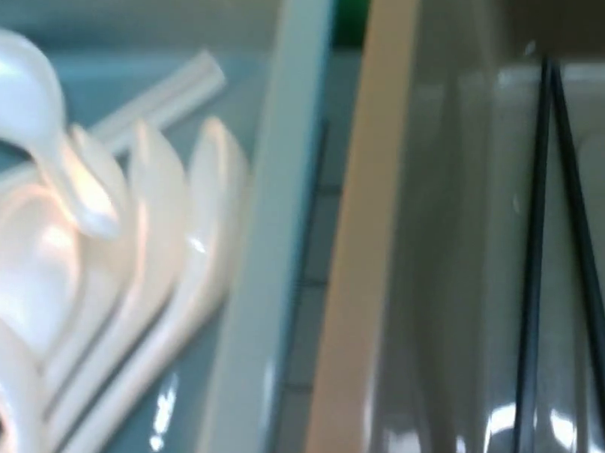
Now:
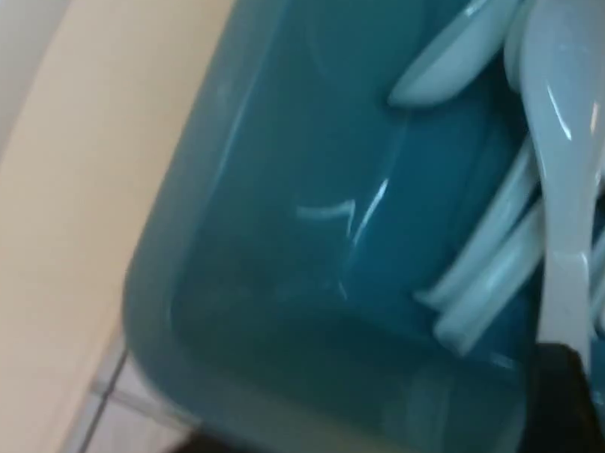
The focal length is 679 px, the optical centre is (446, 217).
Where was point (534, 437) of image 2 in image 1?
on the gripper
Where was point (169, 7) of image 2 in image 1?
out of view
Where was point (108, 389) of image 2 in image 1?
out of view
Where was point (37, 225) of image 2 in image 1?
out of view
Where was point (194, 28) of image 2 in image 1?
out of view
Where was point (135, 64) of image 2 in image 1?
out of view
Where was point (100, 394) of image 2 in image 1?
out of view
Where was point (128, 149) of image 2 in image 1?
out of view
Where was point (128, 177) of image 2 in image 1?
out of view
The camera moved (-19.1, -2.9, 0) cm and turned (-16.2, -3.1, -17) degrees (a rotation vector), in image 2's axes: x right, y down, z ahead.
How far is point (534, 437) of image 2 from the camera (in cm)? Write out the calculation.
Match in image 1: it moves with the camera, so can't triangulate
Depth by eye ≈ 8.8 cm
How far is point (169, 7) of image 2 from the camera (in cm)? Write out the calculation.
Match in image 1: out of view, so can't triangulate
Depth by eye ≈ 24.4 cm
